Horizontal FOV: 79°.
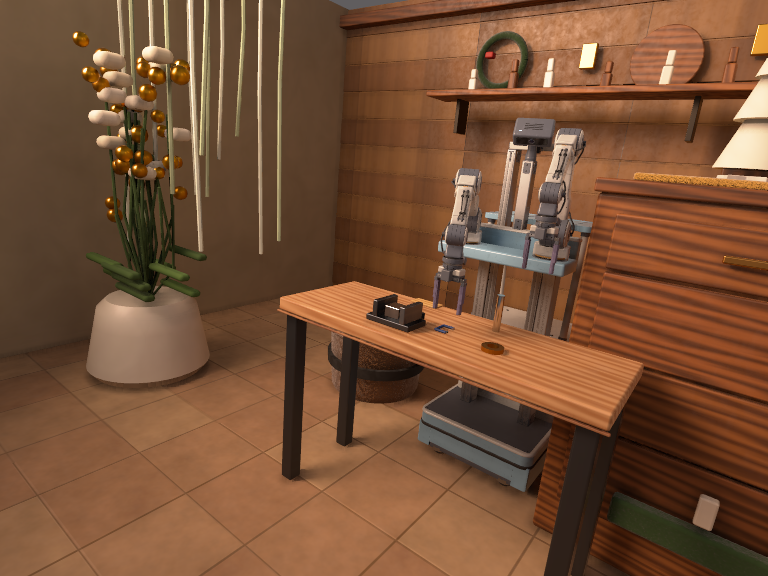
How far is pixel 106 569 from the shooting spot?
148.3 centimetres

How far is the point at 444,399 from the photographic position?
231.4cm

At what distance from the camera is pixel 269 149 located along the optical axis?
3.995 m

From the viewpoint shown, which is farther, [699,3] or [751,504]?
[699,3]

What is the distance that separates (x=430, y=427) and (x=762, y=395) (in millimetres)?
1276

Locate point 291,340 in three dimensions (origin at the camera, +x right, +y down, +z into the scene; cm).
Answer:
(-36.2, 20.5, 181.1)

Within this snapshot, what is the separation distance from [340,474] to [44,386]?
1.758 m

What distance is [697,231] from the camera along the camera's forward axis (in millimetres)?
1343

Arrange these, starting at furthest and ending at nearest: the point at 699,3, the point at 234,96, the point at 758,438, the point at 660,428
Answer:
the point at 234,96 > the point at 699,3 > the point at 660,428 > the point at 758,438

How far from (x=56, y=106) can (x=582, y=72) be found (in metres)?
3.375

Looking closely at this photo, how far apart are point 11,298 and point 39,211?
1.792 feet

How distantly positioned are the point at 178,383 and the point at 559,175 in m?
2.317

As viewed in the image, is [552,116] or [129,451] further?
[552,116]

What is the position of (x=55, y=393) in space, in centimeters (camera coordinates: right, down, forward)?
(-175.1, 56.2, 247.1)

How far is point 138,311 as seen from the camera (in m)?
2.548

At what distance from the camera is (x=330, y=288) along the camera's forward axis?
1962mm

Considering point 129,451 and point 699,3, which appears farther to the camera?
point 699,3

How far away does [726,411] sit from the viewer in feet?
4.484

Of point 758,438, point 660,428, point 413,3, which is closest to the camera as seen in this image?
point 758,438

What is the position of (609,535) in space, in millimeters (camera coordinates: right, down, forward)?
(803, 881, 1649)

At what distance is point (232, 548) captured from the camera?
1.604 m

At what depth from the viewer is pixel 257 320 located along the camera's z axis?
3.818 m

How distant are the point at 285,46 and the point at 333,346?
2694mm
